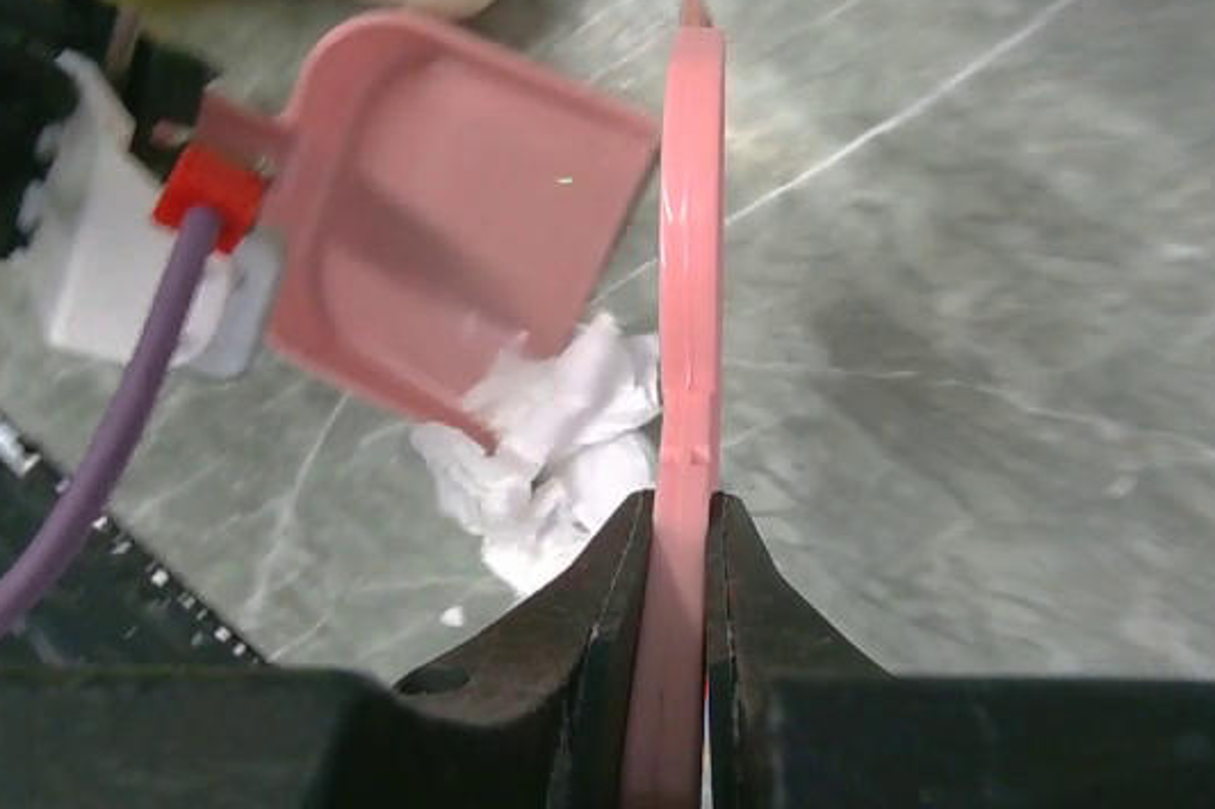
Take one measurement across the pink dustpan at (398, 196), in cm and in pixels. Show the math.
Physical size ≈ 14.7 cm
Edge pixels: (316, 371), (474, 37)
Apparent size = √((474 - 316)² + (371 - 37)²) = 369 px
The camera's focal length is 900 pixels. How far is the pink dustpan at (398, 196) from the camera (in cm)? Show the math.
Distance = focal length · physical size / apparent size = 900 · 14.7 / 369 = 35.9 cm
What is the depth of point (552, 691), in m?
0.069
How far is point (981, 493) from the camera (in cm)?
32.7
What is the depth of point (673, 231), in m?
0.148
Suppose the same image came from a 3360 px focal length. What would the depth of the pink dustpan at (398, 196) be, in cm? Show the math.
Distance = focal length · physical size / apparent size = 3360 · 14.7 / 369 = 133.9 cm
